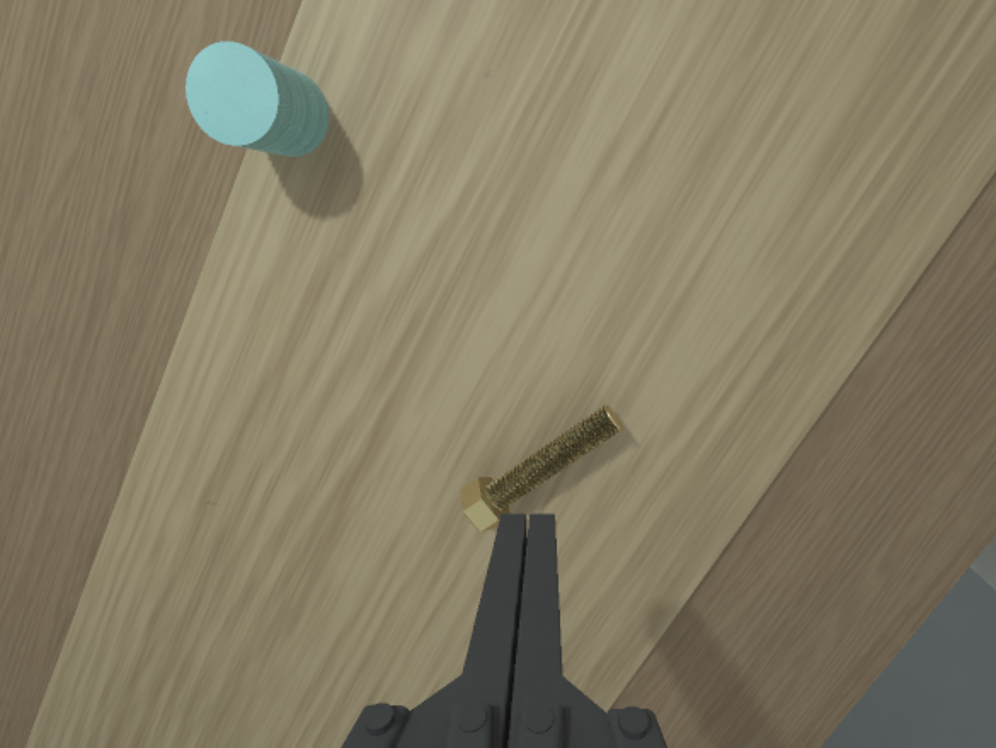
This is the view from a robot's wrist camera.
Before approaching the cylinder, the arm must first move 89 millimetres left and 114 millimetres up.
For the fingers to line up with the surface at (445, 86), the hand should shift 35 millimetres left.
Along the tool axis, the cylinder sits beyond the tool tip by 61 millimetres.
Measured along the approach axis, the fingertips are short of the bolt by 64 millimetres.
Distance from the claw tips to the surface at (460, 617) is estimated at 128 millimetres.
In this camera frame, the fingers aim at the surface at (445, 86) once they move up.
